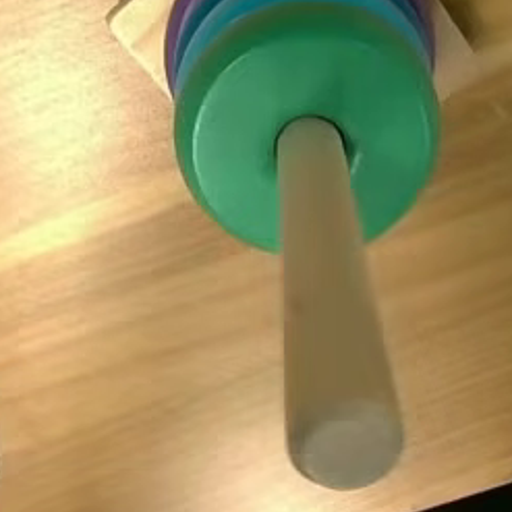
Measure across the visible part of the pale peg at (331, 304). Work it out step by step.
Actual span ~ 1.3 cm
Endpoints: (283, 306), (376, 303)
Apparent span = sqrt((376 - 283)**2 + (306 - 303)**2) = 93 px
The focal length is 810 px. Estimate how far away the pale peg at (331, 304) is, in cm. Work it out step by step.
Distance = focal length * actual span / apparent span = 810 * 1.3 / 93 = 11.3 cm
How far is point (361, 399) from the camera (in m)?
0.094
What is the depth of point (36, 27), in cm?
26.0
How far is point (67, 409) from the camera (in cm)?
32.0
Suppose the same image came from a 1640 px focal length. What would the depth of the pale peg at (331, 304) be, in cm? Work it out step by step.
Distance = focal length * actual span / apparent span = 1640 * 1.3 / 93 = 22.9 cm
